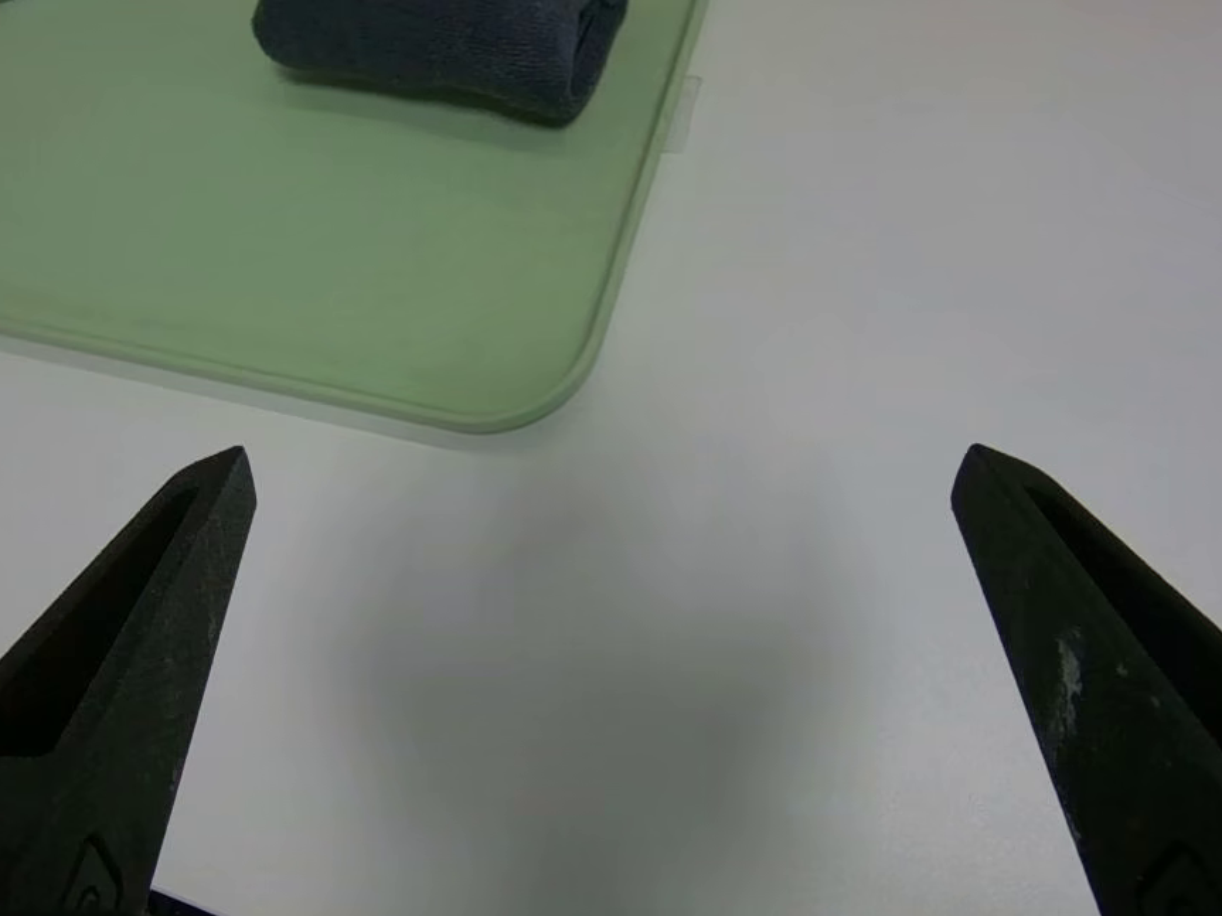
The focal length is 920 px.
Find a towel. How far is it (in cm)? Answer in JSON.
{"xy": [510, 51], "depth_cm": 27.1}
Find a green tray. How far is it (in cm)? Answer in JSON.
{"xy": [51, 172], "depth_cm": 33.6}
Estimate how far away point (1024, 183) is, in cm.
26.4
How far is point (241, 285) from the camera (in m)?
0.302
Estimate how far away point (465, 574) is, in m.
0.257
